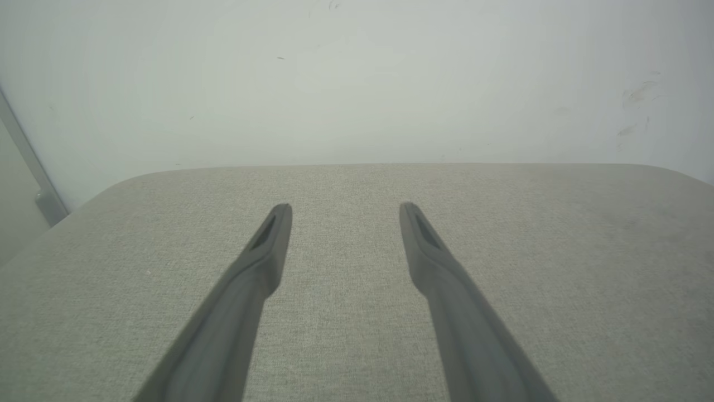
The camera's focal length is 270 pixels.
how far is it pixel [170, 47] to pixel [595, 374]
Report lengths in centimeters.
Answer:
About 76.1 cm apart.
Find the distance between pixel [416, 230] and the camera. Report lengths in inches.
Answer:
Close to 3.4 in.
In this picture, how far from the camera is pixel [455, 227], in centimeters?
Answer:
It's roughly 31.5 cm from the lens.
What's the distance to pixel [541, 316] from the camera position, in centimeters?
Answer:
Close to 22.1 cm.
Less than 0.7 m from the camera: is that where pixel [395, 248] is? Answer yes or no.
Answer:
yes
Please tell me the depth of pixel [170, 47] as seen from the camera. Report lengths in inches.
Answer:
The camera is 20.6 in from pixel [170, 47].
